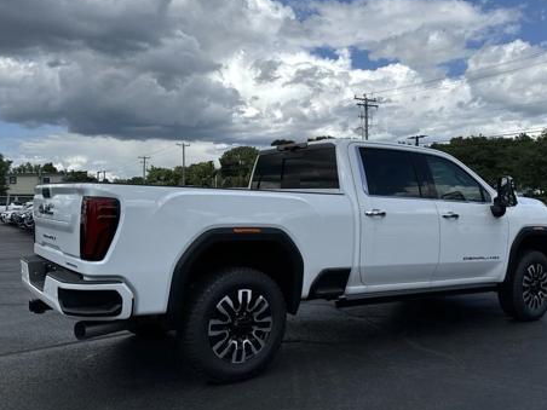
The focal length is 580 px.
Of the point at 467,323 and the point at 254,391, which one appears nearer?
the point at 254,391

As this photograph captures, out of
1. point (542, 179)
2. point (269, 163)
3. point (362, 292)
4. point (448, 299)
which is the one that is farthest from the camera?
point (542, 179)

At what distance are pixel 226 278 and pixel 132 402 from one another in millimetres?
1084

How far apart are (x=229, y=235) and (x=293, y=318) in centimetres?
292

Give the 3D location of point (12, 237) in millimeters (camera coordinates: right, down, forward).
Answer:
(-10435, 1295, 23911)

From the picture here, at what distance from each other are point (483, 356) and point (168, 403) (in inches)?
114

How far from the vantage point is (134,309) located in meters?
3.99

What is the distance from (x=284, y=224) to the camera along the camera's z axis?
4.61 m

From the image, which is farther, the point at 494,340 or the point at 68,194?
the point at 494,340

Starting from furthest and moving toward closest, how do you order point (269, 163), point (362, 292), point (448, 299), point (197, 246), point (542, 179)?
point (542, 179) > point (448, 299) > point (269, 163) > point (362, 292) > point (197, 246)

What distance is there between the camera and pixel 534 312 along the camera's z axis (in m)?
6.59

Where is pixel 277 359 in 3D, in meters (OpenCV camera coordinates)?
(0.04, 1.38, 5.20)

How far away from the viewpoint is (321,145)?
5.61 m

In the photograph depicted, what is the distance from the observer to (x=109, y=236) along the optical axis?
3.96 m

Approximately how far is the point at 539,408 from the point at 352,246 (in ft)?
6.20

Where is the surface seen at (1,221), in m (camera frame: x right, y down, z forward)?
(-18.28, 1.12, 40.21)

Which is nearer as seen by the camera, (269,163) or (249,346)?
(249,346)

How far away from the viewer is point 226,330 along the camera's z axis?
445 centimetres

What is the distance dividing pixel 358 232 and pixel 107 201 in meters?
2.18

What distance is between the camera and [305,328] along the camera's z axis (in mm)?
6460

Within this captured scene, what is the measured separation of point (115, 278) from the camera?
3.95 metres

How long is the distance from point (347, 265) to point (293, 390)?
1164 millimetres

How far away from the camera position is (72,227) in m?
4.15
